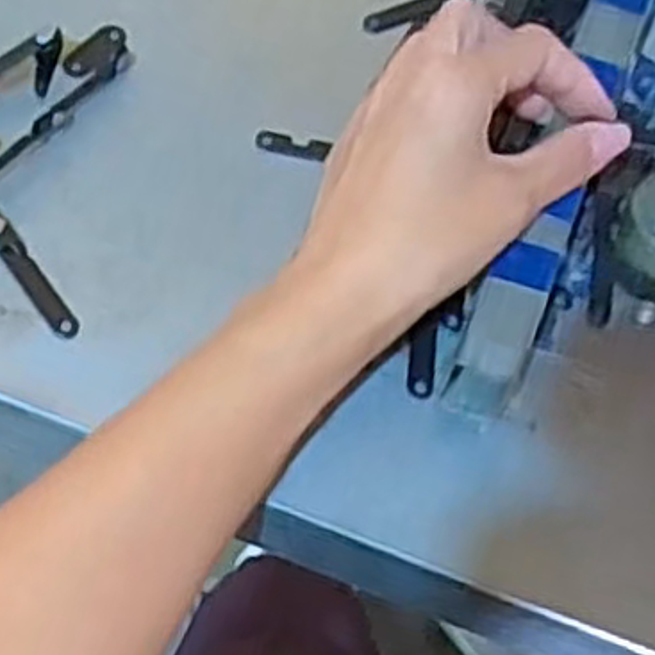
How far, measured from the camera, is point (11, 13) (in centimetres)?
45.6

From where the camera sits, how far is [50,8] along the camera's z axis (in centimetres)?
46.2

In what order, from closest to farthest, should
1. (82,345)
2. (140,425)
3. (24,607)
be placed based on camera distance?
(24,607) < (140,425) < (82,345)

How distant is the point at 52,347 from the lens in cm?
38.4

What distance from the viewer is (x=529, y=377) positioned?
405 mm

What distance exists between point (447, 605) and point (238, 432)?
9.4 centimetres

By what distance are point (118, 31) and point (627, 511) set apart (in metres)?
0.250

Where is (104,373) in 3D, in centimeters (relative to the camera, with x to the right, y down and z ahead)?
(-7.2, 1.5, 38.3)

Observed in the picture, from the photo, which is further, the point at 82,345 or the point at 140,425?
the point at 82,345

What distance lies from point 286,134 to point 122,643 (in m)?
0.206

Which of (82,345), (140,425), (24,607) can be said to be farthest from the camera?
(82,345)

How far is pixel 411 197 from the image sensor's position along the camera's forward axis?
0.367m

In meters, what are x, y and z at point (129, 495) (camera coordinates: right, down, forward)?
(-0.053, 0.045, 0.318)

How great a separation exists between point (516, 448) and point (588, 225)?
0.093 meters

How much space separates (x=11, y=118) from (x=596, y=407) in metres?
0.224

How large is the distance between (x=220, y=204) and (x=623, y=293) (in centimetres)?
14.2

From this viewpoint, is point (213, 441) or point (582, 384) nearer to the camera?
point (213, 441)

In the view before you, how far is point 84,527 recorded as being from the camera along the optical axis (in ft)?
1.016

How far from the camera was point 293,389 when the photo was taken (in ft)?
1.140

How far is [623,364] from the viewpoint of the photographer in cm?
41.2

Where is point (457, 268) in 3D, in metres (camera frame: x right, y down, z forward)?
(0.038, -0.017, 0.368)

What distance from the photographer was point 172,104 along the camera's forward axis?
1.453 feet
